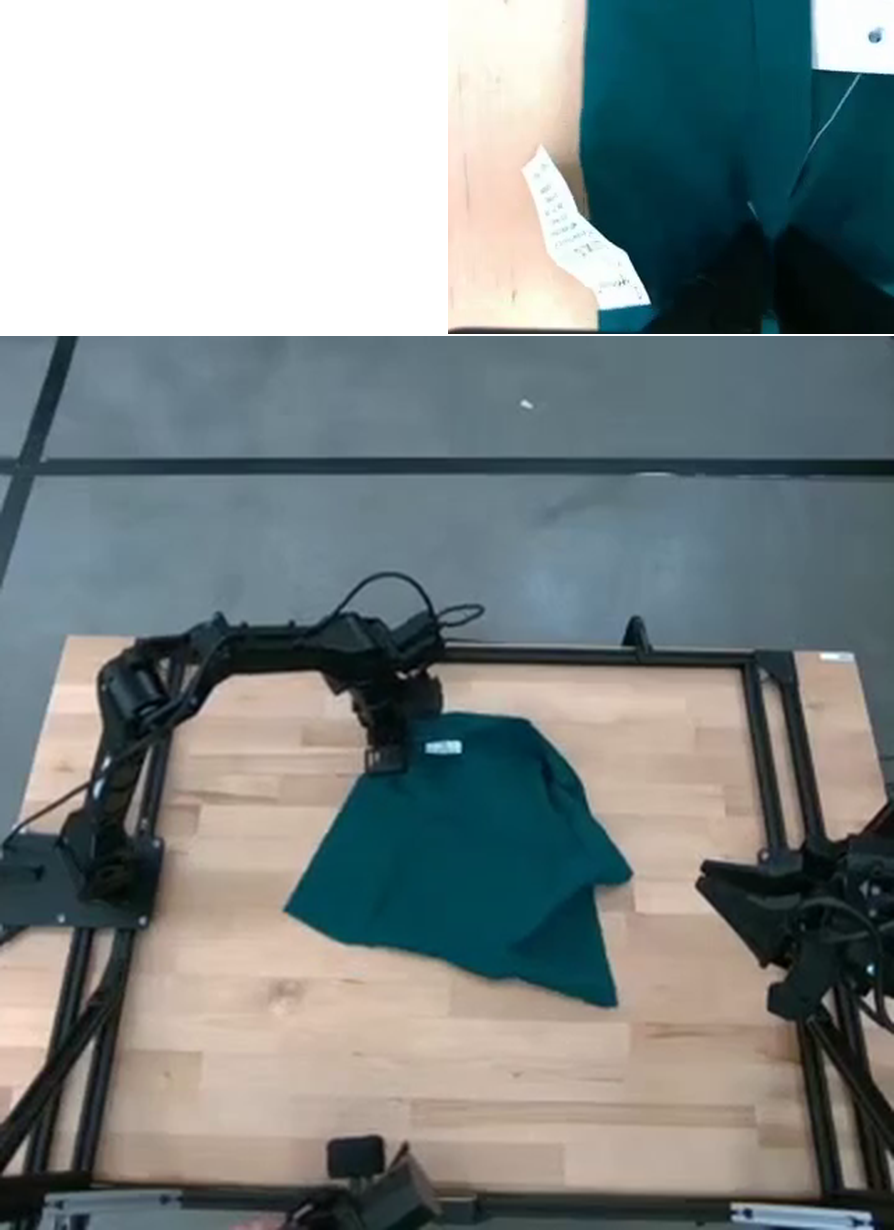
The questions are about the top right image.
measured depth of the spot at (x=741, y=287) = 2.8in
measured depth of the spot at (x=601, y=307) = 4.7in
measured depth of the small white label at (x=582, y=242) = 4.6in
